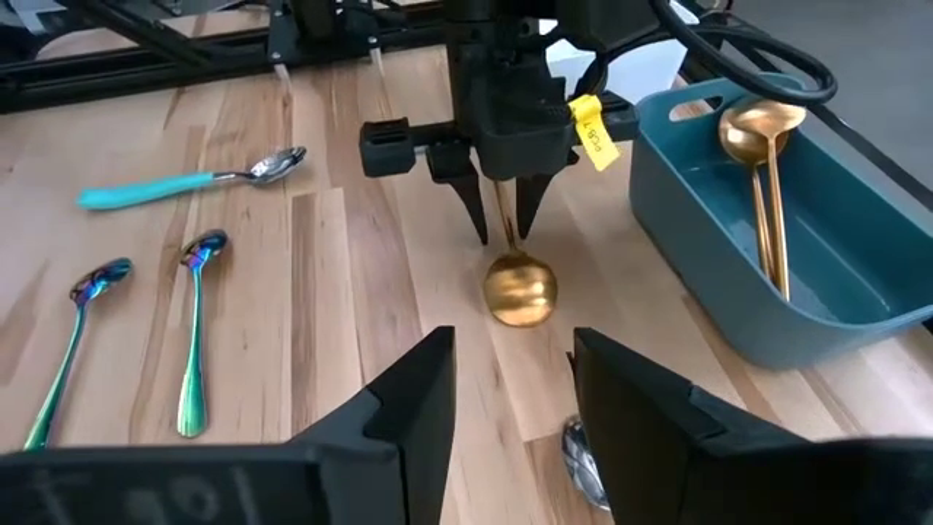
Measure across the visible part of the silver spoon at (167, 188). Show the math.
True size ~ 18.7 cm
Edges: (79, 206), (301, 161)
Apparent size = sqrt((301 - 79)**2 + (206 - 161)**2) = 227 px
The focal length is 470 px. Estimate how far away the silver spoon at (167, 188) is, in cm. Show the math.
Depth = focal length * true size / apparent size = 470 * 18.7 / 227 = 38.7 cm
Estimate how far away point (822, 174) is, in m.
0.341
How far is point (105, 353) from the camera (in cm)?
32.0
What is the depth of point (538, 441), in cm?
27.4
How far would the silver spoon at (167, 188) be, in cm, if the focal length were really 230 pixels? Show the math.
Depth = focal length * true size / apparent size = 230 * 18.7 / 227 = 18.9 cm
